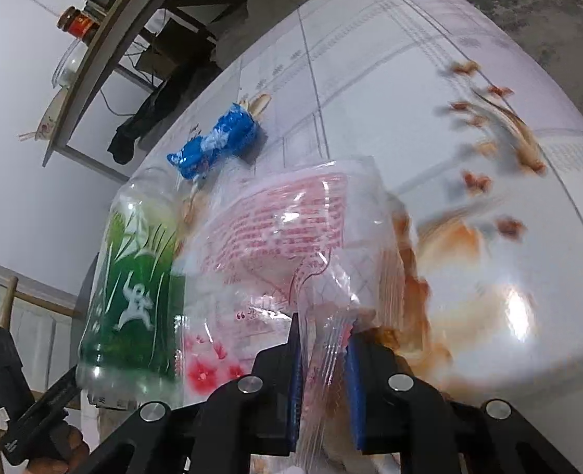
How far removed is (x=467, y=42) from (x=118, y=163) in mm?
1297

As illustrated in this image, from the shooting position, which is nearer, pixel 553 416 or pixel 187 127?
pixel 553 416

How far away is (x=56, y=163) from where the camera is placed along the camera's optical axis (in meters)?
1.28

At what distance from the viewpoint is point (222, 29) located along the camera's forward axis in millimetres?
1050

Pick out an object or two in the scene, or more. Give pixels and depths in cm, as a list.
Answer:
- crumpled blue wrapper (215, 144): 23.2 cm

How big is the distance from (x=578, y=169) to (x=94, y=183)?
1801 mm

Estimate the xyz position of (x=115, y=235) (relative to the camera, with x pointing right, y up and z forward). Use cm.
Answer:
(-12.9, 0.2, 20.9)

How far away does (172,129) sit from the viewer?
0.49m

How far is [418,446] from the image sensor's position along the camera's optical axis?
52 millimetres

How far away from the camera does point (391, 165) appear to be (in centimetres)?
14.5

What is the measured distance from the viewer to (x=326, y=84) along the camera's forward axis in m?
0.21

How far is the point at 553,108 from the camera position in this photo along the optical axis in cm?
10.6

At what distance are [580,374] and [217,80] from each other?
49.9 cm

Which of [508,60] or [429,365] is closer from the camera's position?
[429,365]

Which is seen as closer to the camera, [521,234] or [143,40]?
[521,234]

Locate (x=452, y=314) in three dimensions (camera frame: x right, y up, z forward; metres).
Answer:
(0.056, -0.027, 0.100)

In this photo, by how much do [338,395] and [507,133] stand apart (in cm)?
13.0

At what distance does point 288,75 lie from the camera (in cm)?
26.8
